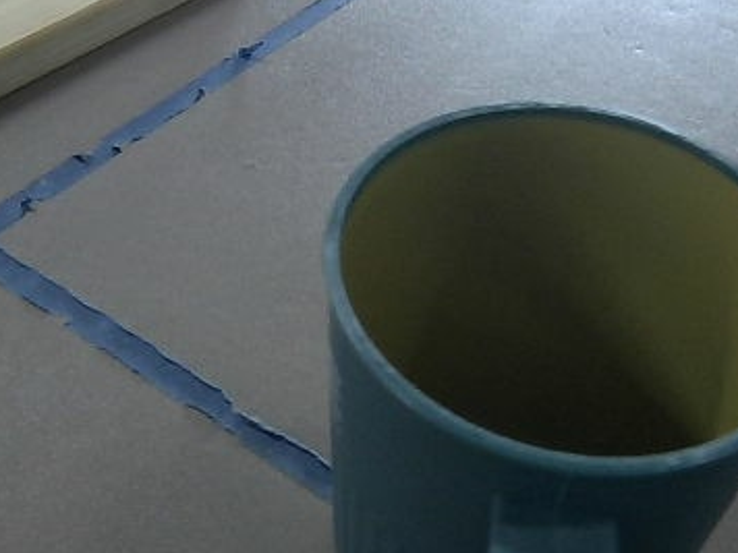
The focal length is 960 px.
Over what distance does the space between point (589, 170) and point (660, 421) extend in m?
0.060

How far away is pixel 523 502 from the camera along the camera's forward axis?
5.37 inches

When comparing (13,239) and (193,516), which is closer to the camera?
(193,516)

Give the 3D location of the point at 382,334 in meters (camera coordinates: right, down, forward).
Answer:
(0.003, 0.012, 0.196)

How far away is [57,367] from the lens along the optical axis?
10.09 inches

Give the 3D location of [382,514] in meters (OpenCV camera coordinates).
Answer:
(0.002, 0.041, 0.164)

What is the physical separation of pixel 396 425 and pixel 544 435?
3.99 inches

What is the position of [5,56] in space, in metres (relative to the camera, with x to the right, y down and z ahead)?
(-0.122, -0.074, 0.331)

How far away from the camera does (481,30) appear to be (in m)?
0.382

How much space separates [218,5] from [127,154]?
9.6 cm

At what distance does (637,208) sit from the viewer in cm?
19.0

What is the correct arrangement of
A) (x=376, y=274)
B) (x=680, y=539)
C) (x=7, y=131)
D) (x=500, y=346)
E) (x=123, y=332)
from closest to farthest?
1. (x=680, y=539)
2. (x=376, y=274)
3. (x=500, y=346)
4. (x=123, y=332)
5. (x=7, y=131)

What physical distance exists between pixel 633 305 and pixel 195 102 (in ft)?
0.631

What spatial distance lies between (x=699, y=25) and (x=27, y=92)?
0.858ft

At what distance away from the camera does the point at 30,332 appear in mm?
264

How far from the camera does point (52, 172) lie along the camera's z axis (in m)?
0.311

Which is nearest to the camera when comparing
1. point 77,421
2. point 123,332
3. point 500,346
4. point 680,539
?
point 680,539

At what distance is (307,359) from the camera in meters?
0.262

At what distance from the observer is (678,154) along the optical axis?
17.9 centimetres

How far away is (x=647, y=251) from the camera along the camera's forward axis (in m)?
0.194

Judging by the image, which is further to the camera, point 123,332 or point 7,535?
point 123,332

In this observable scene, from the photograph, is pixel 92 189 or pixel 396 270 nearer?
pixel 396 270

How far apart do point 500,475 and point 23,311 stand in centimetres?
17.8
